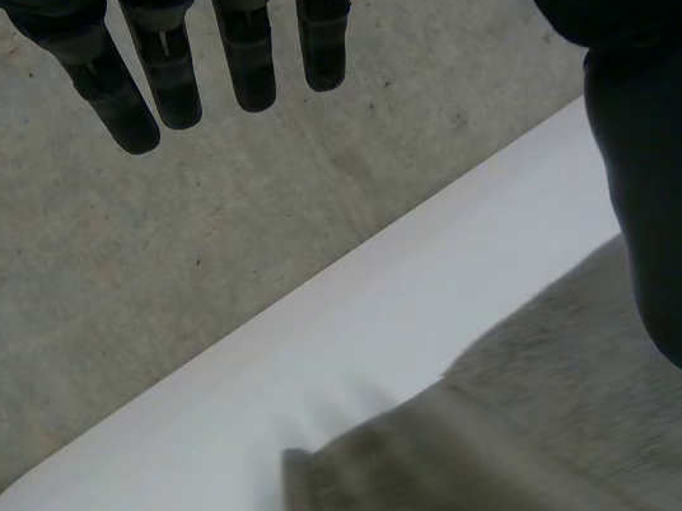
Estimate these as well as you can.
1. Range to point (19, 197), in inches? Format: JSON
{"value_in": 22.0}
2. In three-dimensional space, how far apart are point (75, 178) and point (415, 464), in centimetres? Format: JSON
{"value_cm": 52.1}
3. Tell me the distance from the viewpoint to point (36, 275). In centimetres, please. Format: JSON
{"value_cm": 57.0}
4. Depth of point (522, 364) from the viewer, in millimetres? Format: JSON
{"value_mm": 257}
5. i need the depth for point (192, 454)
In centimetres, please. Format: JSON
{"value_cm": 37.3}
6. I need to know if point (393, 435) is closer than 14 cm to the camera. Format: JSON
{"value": false}
